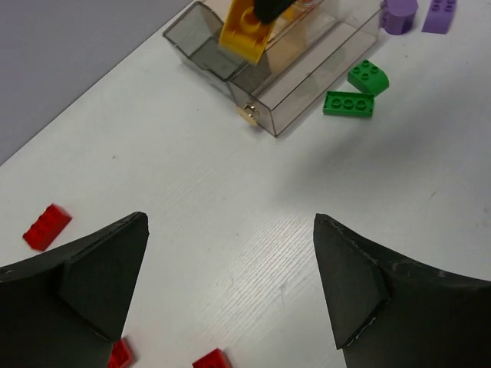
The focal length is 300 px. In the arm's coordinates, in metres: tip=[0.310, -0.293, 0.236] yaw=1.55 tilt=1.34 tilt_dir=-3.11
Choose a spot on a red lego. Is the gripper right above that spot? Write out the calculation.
Red lego: at (50, 224)
Where the gripper would land: (276, 285)
Offset right in the image: about -0.321 m
Offset up in the image: about 0.087 m
Image right, in the arm's axes = (cos(yaw), sin(yaw)) = (cos(1.55), sin(1.55)) = (0.021, 1.000)
Image up, in the arm's axes = (-sin(yaw), cos(yaw)) = (-1.000, 0.021)
Move = offset right * image right + offset up * image up = -0.321 * (0.021, 1.000) + 0.087 * (-1.000, 0.021) = (-0.094, -0.319) m
New position = tip + move = (0.310, -0.293) + (-0.094, -0.319) = (0.216, -0.612) m
Length of the move = sqrt((-0.094)^2 + (-0.319)^2) = 0.333 m
Lined up (within 0.02 m)? 0.333 >= 0.02, so no
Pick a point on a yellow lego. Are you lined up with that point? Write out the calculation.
Yellow lego: at (244, 34)
Where the gripper would land: (276, 285)
Offset right in the image: about 0.006 m (measured in the arm's xy plane; from this camera angle, the point appears left of the landing spot)
Offset up in the image: about 0.145 m
Image right, in the arm's axes = (cos(yaw), sin(yaw)) = (cos(1.55), sin(1.55)) = (0.021, 1.000)
Image up, in the arm's axes = (-sin(yaw), cos(yaw)) = (-1.000, 0.021)
Move = offset right * image right + offset up * image up = 0.006 * (0.021, 1.000) + 0.145 * (-1.000, 0.021) = (-0.145, 0.009) m
New position = tip + move = (0.310, -0.293) + (-0.145, 0.009) = (0.165, -0.284) m
Length of the move = sqrt((-0.145)^2 + 0.009^2) = 0.145 m
Lined up (within 0.02 m)? 0.145 >= 0.02, so no
